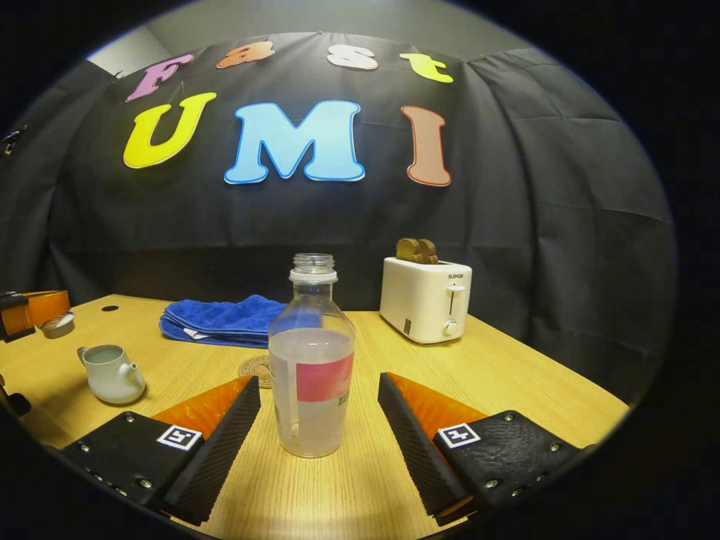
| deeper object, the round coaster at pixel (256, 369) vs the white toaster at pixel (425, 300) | the white toaster |
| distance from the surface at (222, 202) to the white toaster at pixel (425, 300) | 453 mm |
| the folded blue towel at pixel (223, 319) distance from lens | 335 mm |
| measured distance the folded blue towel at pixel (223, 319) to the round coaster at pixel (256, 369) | 146 mm |
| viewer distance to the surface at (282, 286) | 487 mm |
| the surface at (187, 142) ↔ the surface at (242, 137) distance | 147 mm |
